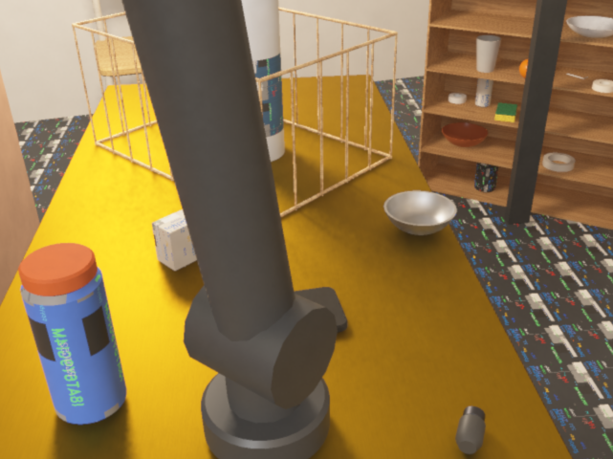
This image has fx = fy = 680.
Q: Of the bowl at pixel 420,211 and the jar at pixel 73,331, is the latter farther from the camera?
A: Nope.
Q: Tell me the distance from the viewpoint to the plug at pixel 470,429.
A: ~0.538 m.
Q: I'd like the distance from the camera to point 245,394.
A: ~0.521 m.
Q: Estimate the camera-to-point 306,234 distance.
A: ~0.842 m.
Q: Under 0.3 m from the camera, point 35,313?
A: Nope.
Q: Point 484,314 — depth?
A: ~0.699 m.
